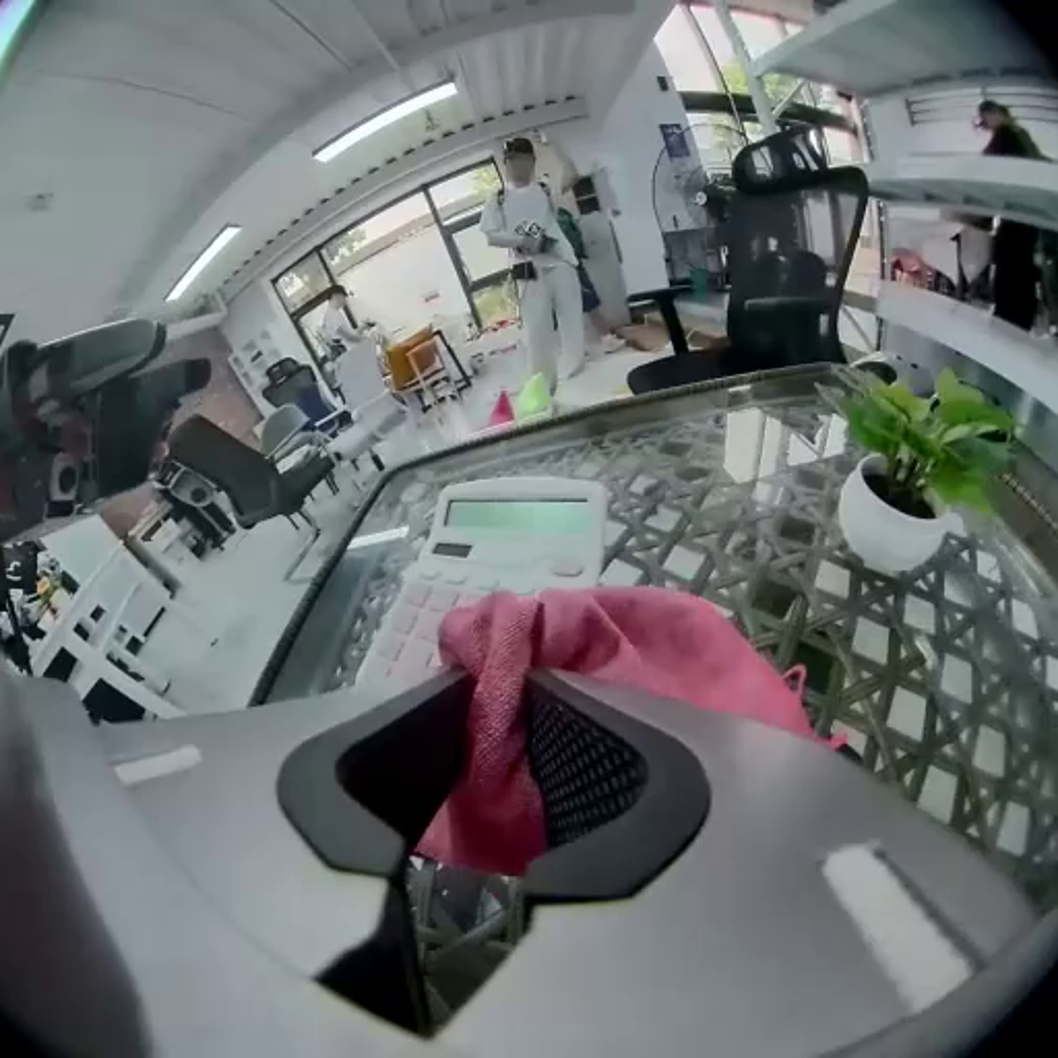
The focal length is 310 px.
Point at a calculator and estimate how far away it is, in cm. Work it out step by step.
Position in the image: (503, 534)
Edge pixels: (386, 610), (604, 490)
Apparent size = √((604 − 386)² + (610 − 490)²) = 249 px
Actual size ≈ 15.2 cm
Depth = focal length × actual size ÷ apparent size = 310 × 15.2 ÷ 249 = 18.9 cm
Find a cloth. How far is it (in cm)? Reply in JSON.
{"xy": [658, 641], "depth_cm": 10.5}
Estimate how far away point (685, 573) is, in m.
0.17
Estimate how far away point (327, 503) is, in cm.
224.6
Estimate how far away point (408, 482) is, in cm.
37.9
